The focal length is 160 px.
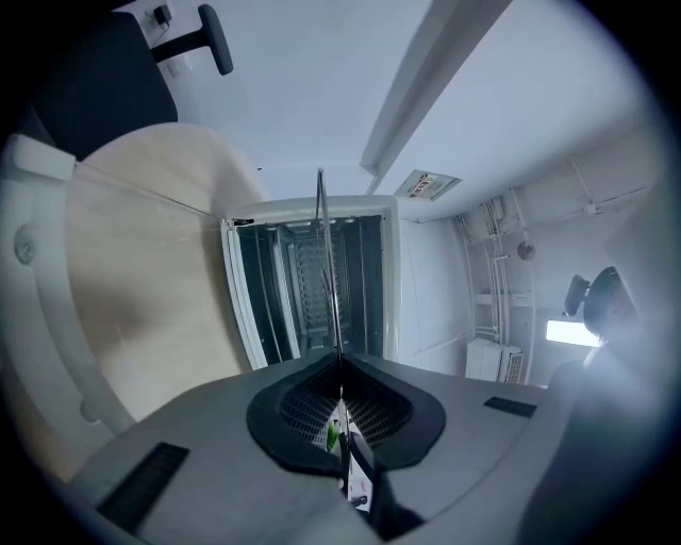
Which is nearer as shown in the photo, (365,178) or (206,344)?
(206,344)

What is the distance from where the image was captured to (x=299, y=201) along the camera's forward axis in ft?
0.659

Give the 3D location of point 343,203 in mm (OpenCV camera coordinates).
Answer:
(2, -94, 213)

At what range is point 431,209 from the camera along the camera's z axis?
1781 mm

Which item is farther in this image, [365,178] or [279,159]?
[365,178]

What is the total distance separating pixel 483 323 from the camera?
186.3cm

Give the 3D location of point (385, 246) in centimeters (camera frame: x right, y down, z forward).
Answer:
(6.8, -3.9, 24.4)

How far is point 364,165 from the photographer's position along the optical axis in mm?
1188

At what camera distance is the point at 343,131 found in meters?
0.831

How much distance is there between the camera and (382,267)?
0.255 meters

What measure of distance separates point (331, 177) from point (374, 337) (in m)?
1.242

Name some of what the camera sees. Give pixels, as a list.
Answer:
- rack [328,282]

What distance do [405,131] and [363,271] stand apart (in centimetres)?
101.9

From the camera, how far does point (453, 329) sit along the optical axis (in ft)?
6.500

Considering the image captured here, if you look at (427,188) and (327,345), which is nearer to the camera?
(327,345)

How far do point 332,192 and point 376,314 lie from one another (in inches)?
53.62

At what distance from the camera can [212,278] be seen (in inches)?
6.89

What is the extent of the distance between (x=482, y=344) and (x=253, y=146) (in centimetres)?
318.9
